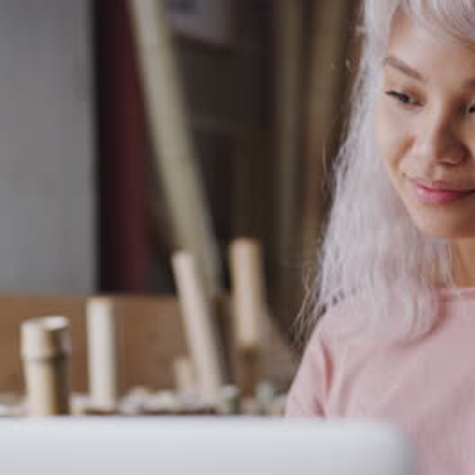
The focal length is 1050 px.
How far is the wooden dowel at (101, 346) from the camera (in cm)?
203.1
